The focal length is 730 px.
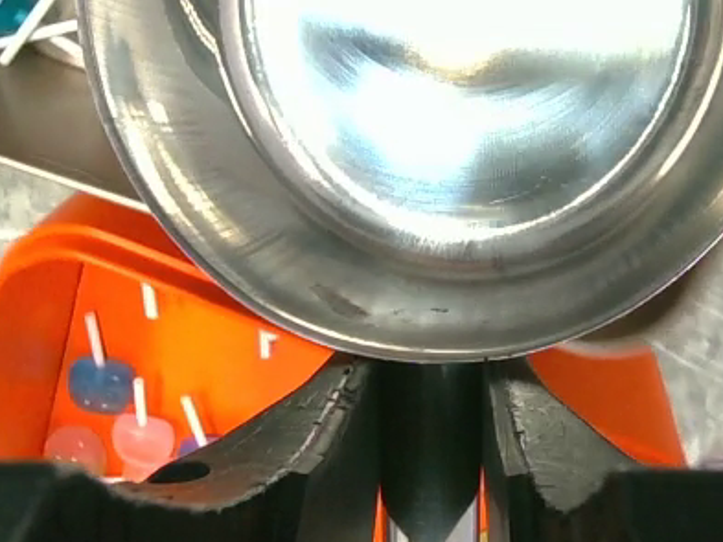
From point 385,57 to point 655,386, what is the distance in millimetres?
142

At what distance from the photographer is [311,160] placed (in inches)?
5.08

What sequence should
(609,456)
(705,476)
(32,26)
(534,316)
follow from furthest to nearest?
(32,26), (534,316), (609,456), (705,476)

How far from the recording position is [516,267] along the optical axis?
0.120 meters

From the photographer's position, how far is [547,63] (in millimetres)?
122

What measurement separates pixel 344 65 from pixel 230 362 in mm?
139

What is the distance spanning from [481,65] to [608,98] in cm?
2.3

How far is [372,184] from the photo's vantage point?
0.128 meters

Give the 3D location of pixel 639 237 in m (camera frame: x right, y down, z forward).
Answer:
(0.046, -0.005, 0.115)

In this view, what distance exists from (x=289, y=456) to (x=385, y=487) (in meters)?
0.049

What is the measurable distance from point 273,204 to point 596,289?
57mm

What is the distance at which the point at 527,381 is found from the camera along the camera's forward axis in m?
0.107

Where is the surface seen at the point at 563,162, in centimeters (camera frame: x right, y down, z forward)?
(3.5, -1.9, 12.2)

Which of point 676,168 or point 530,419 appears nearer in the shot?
point 530,419

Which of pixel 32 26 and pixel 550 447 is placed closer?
pixel 550 447

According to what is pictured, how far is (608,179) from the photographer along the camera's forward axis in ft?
0.393

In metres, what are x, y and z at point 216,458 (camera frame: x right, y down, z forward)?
(-0.016, 0.021, 0.084)

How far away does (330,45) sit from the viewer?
0.129 m

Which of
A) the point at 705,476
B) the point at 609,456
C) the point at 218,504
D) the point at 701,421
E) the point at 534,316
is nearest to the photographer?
the point at 705,476

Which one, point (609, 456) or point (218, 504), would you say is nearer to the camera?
point (218, 504)

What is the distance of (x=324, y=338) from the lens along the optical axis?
11.9 centimetres

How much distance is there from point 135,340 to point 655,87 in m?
0.185

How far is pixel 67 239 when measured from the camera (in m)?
0.169
